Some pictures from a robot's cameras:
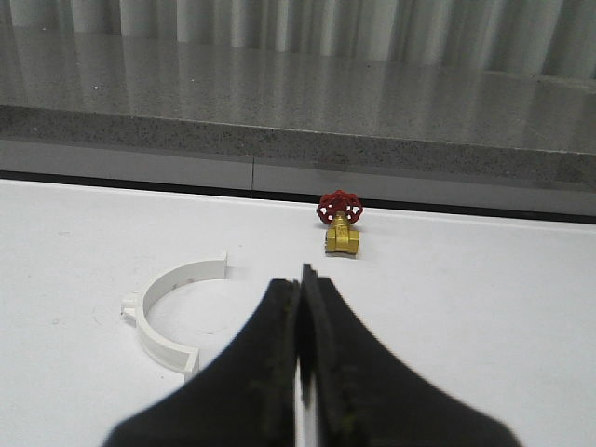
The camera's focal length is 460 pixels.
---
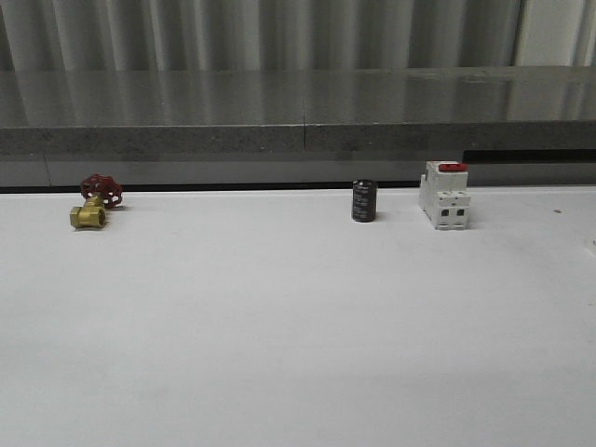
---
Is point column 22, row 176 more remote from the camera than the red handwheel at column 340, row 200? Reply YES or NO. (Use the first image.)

YES

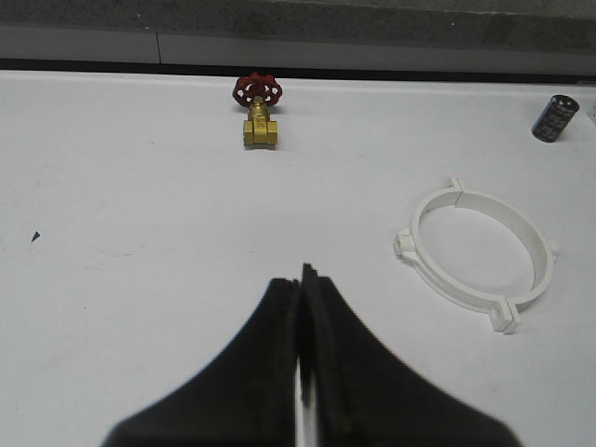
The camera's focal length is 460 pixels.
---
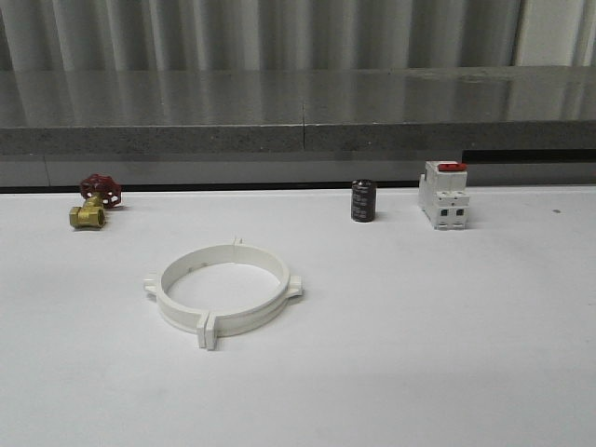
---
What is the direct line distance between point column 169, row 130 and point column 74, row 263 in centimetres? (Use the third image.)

Best guess: 16.8 centimeters.

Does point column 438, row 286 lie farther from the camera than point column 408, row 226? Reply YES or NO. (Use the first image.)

NO

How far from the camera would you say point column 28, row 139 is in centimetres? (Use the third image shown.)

It's about 44.3 centimeters away.

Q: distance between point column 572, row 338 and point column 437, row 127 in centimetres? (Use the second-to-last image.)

It comes to 25.2 centimeters.

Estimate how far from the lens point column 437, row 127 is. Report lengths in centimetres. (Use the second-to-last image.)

Looks like 51.7 centimeters.

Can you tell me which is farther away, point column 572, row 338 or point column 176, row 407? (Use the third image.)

That's point column 572, row 338.

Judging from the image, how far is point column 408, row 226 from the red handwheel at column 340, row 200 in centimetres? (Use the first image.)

I'd say 9.8 centimeters.

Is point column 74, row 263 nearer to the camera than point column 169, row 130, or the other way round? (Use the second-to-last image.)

Point column 74, row 263, it seems.

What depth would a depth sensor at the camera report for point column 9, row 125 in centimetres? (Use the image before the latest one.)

It's roughly 45.1 centimeters from the lens.

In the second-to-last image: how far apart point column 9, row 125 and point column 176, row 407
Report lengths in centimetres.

Somewhere around 48.4 centimeters.

